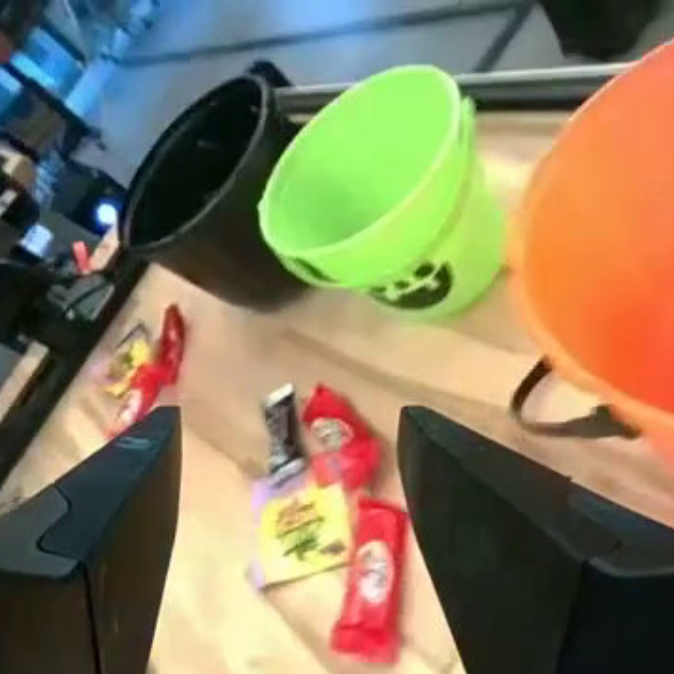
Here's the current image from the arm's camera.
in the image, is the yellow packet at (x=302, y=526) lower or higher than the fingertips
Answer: lower
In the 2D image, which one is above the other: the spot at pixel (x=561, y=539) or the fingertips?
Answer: the fingertips
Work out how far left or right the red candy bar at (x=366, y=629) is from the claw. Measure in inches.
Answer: 2.1 inches right
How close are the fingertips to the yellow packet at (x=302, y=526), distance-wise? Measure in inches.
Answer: around 11.5 inches
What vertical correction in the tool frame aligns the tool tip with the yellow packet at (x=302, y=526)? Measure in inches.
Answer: 7.5 inches down
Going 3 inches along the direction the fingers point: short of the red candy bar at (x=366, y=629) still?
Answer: yes
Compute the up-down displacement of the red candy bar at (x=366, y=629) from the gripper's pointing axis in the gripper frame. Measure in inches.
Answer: 8.2 inches down
